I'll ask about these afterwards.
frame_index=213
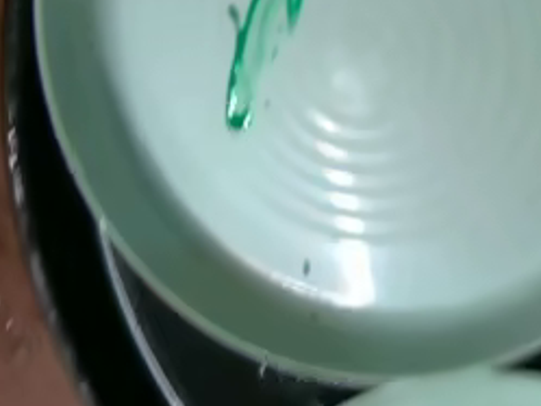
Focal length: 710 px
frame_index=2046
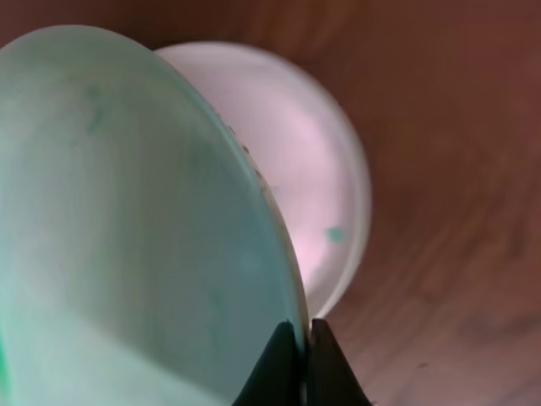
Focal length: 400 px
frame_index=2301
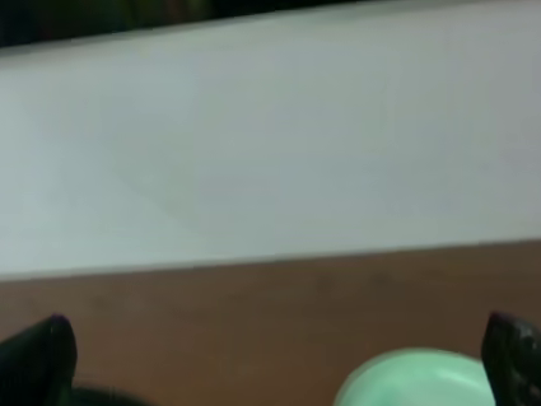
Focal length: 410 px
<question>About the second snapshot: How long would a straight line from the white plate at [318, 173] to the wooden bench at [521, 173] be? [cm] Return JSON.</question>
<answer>{"estimate_cm": 12.4}</answer>
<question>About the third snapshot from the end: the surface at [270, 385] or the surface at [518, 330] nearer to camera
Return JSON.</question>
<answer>{"estimate": "surface at [518, 330]"}</answer>
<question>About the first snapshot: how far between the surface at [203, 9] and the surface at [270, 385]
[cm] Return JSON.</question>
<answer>{"estimate_cm": 12.7}</answer>
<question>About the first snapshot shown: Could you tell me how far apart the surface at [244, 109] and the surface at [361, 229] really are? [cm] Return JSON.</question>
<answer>{"estimate_cm": 5.1}</answer>
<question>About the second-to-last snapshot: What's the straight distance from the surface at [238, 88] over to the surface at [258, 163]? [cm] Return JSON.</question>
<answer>{"estimate_cm": 4.7}</answer>
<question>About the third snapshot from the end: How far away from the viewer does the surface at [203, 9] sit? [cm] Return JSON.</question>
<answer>{"estimate_cm": 21.5}</answer>
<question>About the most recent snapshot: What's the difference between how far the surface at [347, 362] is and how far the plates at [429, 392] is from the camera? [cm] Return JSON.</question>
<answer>{"estimate_cm": 6.6}</answer>
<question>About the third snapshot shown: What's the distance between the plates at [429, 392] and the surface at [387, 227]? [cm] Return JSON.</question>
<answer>{"estimate_cm": 30.8}</answer>
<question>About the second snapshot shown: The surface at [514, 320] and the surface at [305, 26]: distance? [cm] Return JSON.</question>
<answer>{"estimate_cm": 22.3}</answer>
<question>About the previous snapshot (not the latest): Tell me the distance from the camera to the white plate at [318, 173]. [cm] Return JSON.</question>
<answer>{"estimate_cm": 24.1}</answer>
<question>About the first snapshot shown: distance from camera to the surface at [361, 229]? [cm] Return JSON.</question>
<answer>{"estimate_cm": 21.3}</answer>
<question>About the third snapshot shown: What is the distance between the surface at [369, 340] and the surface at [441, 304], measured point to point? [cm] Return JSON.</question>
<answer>{"estimate_cm": 11.6}</answer>
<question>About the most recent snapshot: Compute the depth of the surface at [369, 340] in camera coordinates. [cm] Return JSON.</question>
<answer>{"estimate_cm": 48.8}</answer>
